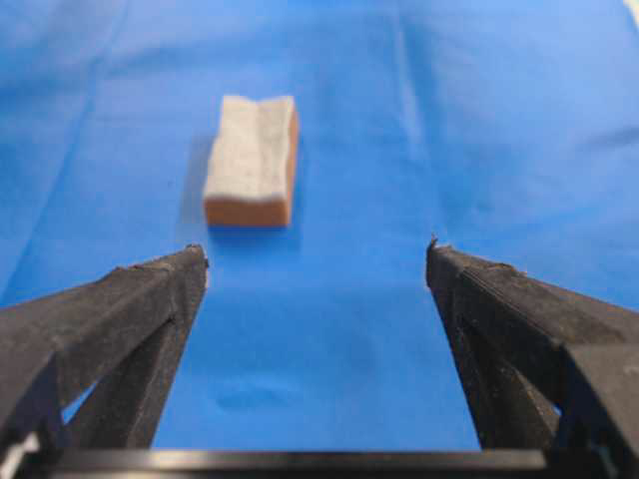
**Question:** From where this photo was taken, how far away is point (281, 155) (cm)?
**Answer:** 43.9 cm

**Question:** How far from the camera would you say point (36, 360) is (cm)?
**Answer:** 9.2 cm

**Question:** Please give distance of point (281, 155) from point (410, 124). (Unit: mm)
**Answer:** 129 mm

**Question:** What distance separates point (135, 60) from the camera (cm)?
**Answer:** 56.8 cm

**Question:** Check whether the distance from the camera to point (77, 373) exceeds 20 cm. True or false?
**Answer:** false

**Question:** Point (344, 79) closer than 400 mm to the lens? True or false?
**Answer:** false

